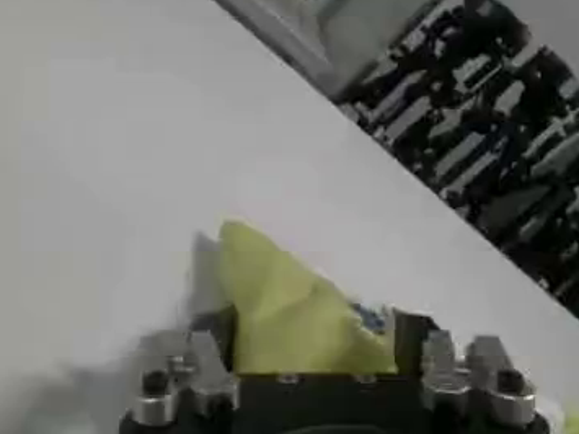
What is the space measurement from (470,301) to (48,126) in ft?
1.353

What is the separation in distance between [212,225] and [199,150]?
0.063 m

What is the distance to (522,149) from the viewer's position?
4.556 feet

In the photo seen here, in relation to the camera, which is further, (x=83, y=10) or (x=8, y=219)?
(x=83, y=10)

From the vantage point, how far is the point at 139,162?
0.268 meters

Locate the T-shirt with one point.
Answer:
(282,314)

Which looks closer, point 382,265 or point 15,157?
point 15,157

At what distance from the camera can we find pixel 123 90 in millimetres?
301

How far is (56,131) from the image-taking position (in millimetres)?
235

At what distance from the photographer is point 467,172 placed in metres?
1.531

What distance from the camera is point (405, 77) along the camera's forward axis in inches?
51.05

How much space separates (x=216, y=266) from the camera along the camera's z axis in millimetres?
257

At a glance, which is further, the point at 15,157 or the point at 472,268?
the point at 472,268

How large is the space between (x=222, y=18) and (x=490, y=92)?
3.021ft

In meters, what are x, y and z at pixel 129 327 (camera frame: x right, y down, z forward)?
(-0.058, 0.040, 0.195)

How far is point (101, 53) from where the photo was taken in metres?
0.310

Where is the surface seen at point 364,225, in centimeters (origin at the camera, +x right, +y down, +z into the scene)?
(6.1, 0.7, 43.8)

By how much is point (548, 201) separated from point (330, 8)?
2.561ft
